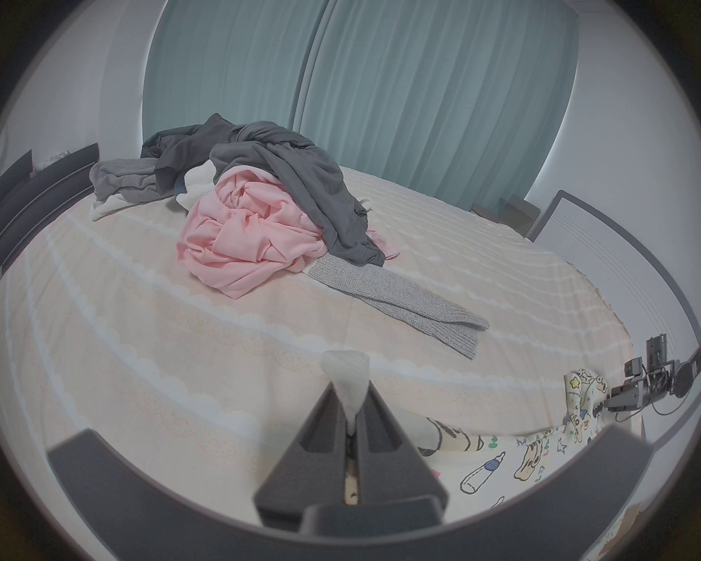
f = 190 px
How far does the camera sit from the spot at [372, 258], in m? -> Depth: 0.256 m.
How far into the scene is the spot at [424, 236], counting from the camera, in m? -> 0.416 m.
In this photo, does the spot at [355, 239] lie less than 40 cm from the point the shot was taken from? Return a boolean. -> true
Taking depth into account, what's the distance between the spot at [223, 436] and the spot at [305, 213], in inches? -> I get 8.3 in.
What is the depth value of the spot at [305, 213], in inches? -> Looks like 7.8 in.
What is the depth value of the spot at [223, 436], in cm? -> It's roughly 8.5 cm from the lens.
